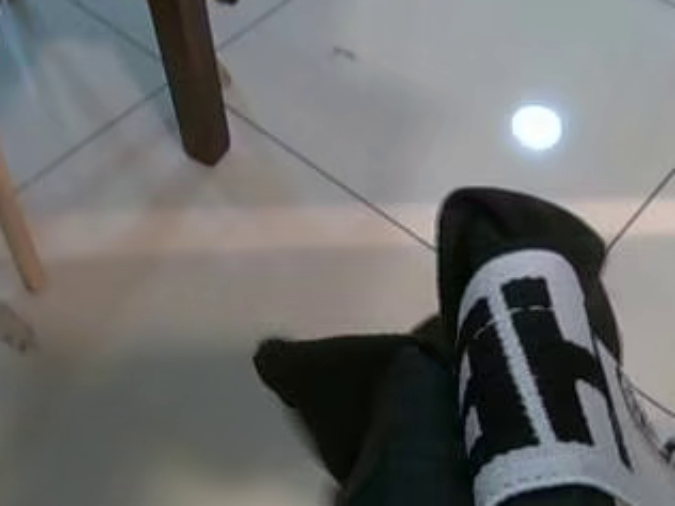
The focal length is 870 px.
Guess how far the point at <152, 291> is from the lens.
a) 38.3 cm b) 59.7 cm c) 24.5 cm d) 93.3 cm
d)

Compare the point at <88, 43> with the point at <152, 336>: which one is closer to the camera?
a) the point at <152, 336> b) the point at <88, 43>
a)

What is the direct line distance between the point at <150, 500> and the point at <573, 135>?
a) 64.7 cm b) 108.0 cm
a)

